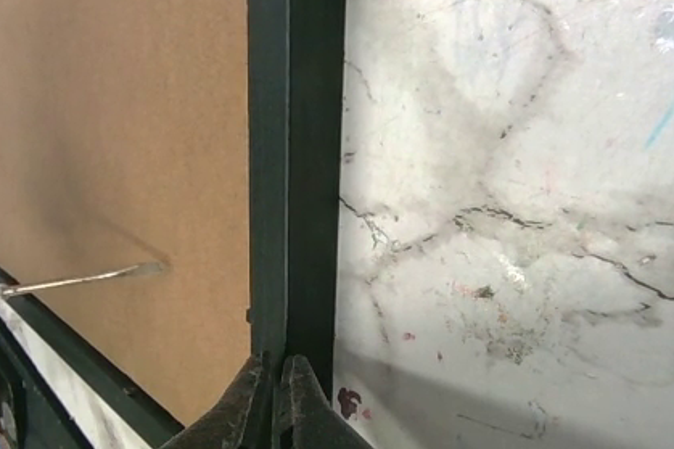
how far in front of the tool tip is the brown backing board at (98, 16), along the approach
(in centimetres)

11.7 centimetres

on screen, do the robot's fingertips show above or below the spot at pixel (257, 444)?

above

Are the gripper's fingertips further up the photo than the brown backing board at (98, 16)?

no

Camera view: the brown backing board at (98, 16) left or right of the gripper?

left

